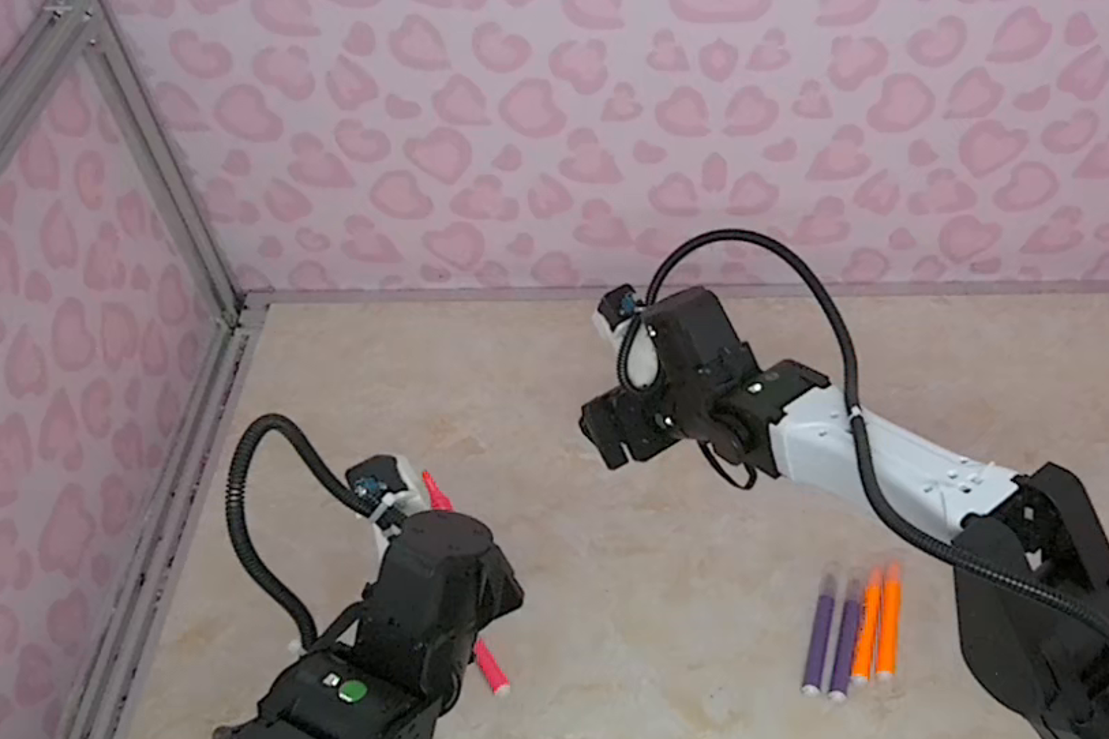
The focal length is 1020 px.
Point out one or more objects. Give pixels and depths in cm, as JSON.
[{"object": "diagonal aluminium frame bar", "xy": [42, 59], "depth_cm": 87.1}]
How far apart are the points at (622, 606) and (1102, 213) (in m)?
0.72
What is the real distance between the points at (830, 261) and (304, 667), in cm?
82.6
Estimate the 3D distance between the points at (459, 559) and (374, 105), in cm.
62.8
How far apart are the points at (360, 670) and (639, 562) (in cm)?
43.0
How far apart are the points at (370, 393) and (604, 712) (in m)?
0.46
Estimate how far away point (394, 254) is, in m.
1.23
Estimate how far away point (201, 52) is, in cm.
101.7
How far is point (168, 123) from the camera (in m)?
1.08
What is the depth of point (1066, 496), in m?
0.61
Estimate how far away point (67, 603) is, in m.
0.96
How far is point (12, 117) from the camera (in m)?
0.82
